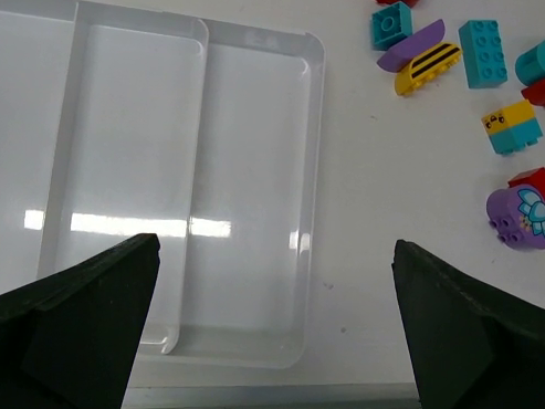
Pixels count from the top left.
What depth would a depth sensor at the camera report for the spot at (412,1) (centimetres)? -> about 41.2 centimeters
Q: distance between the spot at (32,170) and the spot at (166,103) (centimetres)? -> about 11.8 centimeters
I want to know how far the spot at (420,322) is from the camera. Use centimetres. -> about 11.5 centimeters
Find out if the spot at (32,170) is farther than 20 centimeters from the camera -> yes
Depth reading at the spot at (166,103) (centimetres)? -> about 37.0 centimeters
